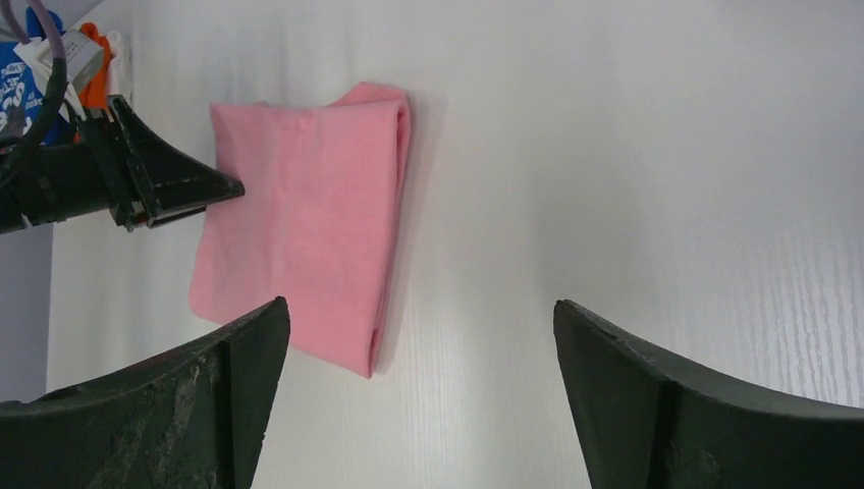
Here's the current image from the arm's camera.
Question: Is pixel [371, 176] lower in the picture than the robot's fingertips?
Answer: Nope.

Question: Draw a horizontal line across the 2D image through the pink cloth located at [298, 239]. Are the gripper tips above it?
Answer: Nope.

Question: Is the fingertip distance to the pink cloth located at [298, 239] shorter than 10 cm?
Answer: Nope.

